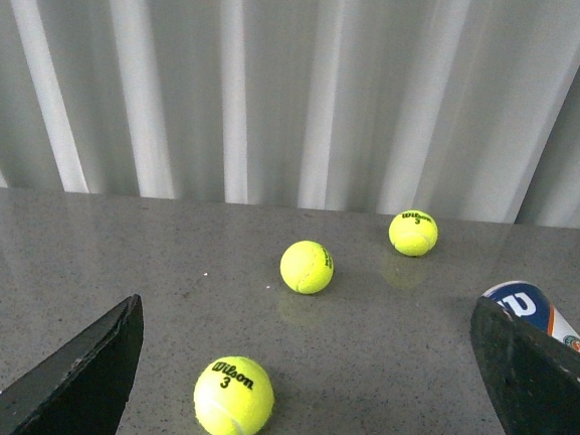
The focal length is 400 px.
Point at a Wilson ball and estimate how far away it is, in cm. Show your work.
Location: (233, 397)
Edges: (193, 398), (274, 398)
Apparent size = 274 − 193 = 81 px
Physical size ≈ 6.9 cm
Distance from the camera = focal length × physical size ÷ apparent size = 400 × 6.9 ÷ 81 = 34.1 cm
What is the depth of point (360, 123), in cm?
64.0
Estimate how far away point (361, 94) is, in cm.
61.3
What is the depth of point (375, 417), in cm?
37.3
